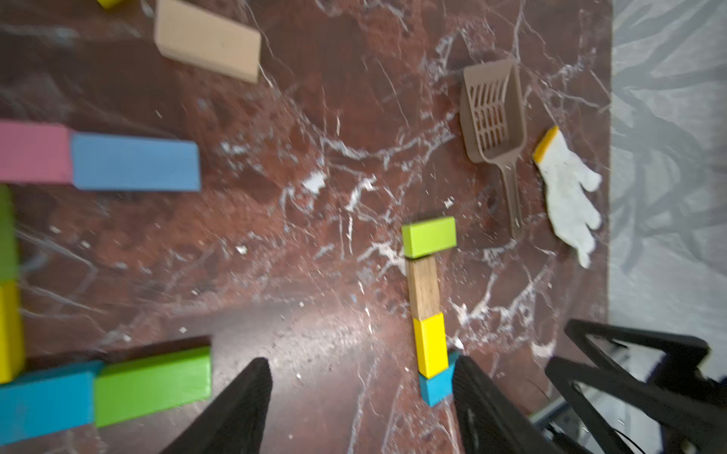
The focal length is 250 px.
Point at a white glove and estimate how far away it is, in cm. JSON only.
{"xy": [574, 215], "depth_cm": 40.1}
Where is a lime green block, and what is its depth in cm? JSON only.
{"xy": [430, 235], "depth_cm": 26.2}
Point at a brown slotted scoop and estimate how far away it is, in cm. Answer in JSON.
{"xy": [490, 109], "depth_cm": 31.5}
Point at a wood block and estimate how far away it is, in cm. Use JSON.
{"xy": [198, 38], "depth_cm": 16.7}
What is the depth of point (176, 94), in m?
0.175
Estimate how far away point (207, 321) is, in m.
0.189
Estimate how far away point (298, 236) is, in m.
0.217
